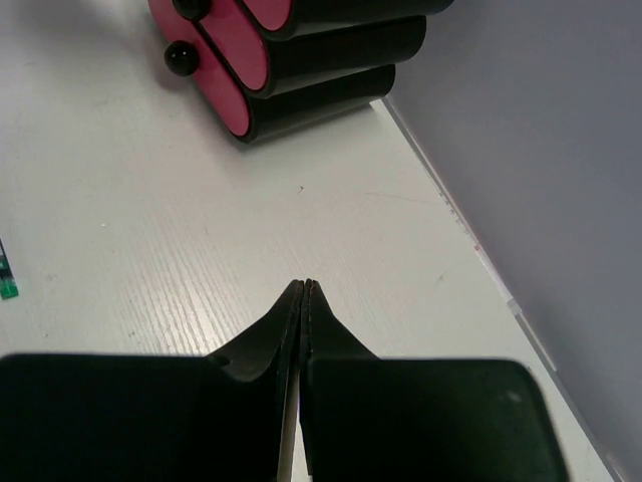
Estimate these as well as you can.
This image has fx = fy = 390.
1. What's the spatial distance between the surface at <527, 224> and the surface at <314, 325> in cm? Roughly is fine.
39 cm
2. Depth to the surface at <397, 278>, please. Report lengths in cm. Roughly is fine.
39 cm
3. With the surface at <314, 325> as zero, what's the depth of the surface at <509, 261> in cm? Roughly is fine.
35 cm
